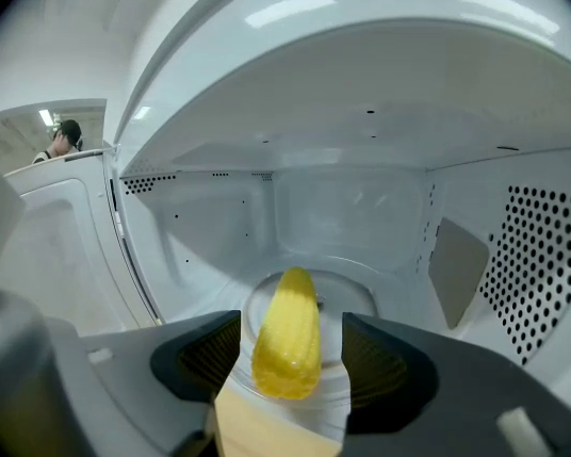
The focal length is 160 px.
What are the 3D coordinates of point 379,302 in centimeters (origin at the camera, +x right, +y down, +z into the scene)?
(12.7, 9.9, 18.5)

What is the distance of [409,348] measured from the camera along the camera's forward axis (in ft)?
0.130

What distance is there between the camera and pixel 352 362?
6.8 centimetres

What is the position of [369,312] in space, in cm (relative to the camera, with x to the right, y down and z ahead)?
(10.5, 10.5, 17.2)

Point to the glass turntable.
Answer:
[354, 289]

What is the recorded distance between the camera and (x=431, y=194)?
0.164 metres

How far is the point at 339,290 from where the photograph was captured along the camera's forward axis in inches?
8.76

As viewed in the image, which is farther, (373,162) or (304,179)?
(304,179)

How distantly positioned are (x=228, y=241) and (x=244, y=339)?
0.166 m

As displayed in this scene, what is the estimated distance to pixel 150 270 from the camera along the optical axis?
155 mm

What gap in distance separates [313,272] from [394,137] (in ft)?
0.745

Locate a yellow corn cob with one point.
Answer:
(287,331)

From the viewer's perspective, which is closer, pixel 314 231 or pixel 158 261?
pixel 158 261

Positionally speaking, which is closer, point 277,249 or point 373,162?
point 373,162

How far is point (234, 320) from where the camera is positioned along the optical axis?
0.073m

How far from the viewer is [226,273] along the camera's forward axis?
26.4cm

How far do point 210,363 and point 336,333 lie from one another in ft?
0.484

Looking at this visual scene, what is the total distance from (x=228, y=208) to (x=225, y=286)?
0.422 feet

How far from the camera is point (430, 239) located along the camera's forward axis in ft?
0.523
